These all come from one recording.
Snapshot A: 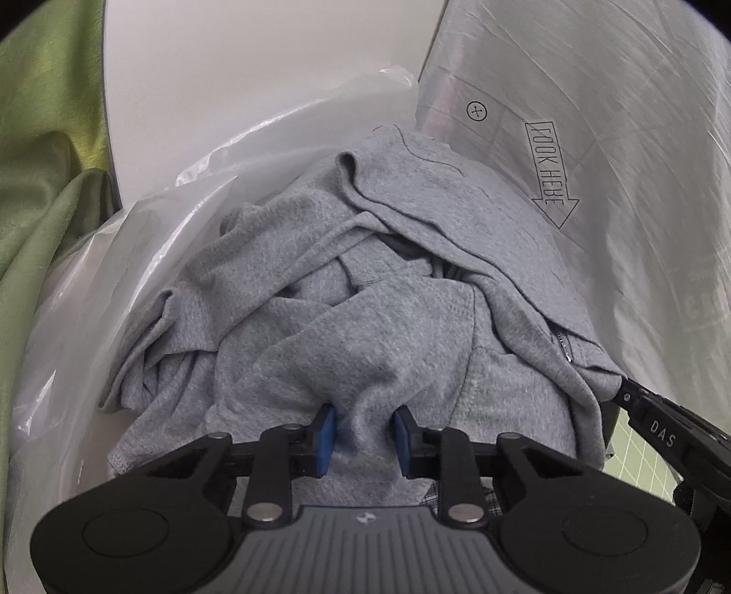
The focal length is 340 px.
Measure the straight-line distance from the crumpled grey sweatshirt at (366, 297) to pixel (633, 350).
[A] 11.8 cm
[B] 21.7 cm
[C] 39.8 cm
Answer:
C
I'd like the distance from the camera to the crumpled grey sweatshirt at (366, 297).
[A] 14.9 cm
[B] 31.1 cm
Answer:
A
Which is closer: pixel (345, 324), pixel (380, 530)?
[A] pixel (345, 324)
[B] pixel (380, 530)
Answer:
B
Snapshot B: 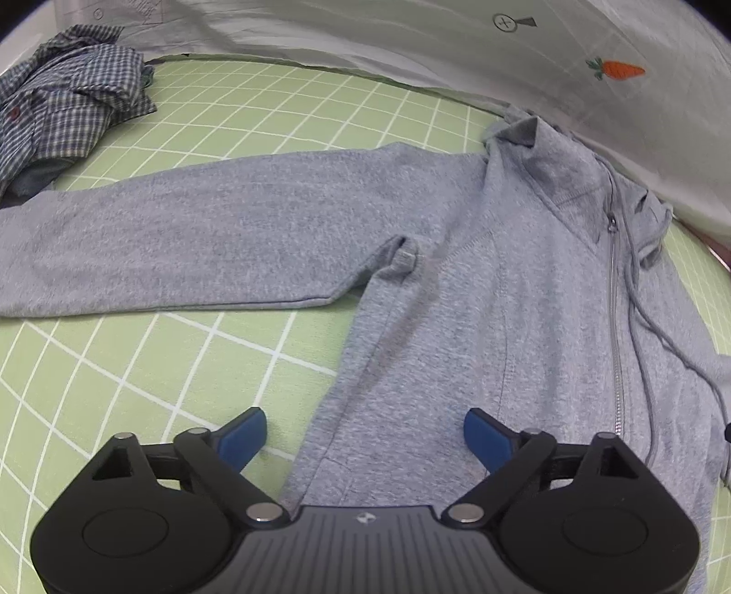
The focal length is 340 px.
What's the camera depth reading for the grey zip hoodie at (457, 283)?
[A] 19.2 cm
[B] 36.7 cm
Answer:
A
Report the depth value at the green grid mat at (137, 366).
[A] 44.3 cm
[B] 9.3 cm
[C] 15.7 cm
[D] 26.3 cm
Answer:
C
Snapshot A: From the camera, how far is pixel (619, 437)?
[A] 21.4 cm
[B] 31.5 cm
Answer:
B
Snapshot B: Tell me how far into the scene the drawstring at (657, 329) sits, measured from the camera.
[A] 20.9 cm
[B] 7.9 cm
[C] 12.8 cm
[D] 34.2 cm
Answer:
A
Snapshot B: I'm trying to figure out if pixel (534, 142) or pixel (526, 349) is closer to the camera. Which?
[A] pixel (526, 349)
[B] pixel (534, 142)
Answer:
A
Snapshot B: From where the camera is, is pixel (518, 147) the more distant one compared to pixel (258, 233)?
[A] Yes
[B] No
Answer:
A
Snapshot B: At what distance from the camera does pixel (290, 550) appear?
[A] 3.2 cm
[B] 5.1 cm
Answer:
B
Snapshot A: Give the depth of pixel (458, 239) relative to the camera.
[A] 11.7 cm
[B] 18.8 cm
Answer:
B
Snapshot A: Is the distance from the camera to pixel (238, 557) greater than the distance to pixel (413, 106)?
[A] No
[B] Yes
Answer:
A
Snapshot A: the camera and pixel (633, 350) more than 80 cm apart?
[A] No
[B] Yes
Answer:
A
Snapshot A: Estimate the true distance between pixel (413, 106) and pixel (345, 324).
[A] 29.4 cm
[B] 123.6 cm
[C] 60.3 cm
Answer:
A
